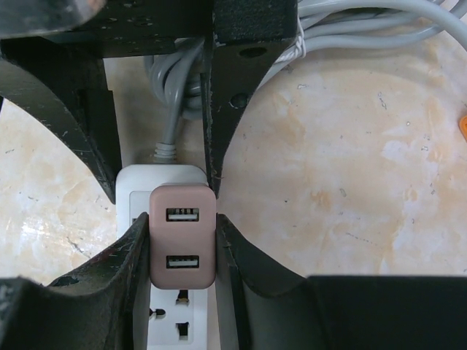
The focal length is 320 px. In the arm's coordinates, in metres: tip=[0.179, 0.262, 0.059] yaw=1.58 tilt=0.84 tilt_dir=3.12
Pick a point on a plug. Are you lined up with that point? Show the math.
Plug: at (183, 204)
Going straight down, the gripper lands at: (187, 220)
Offset right in the picture: about -0.003 m
Offset up in the picture: about 0.010 m
Picture right, in the arm's axes = (cos(yaw), sin(yaw)) = (cos(1.58), sin(1.58)) = (-0.009, 1.000)
Picture up, in the arm's axes = (-sin(yaw), cos(yaw)) = (-1.000, -0.009)
Move = offset right * picture right + offset up * picture up = -0.003 * (-0.009, 1.000) + 0.010 * (-1.000, -0.009) = (-0.010, -0.003) m
New position = tip + move = (0.179, 0.262) + (-0.010, -0.003) = (0.169, 0.259) m
Distance to move = sqrt((-0.010)^2 + (-0.003)^2) = 0.010 m
Lined up (within 0.02 m)? 0.010 < 0.02, so yes
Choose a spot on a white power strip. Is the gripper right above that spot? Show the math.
White power strip: at (142, 178)
Going straight down, the gripper lands at: (187, 220)
Offset right in the picture: about -0.023 m
Offset up in the picture: about 0.019 m
Picture right, in the arm's axes = (cos(yaw), sin(yaw)) = (cos(1.58), sin(1.58)) = (-0.009, 1.000)
Picture up, in the arm's axes = (-sin(yaw), cos(yaw)) = (-1.000, -0.009)
Move = offset right * picture right + offset up * picture up = -0.023 * (-0.009, 1.000) + 0.019 * (-1.000, -0.009) = (-0.019, -0.023) m
New position = tip + move = (0.179, 0.262) + (-0.019, -0.023) = (0.160, 0.239) m
Distance to move = sqrt((-0.019)^2 + (-0.023)^2) = 0.030 m
Lined up (within 0.02 m)? 0.030 >= 0.02, so no
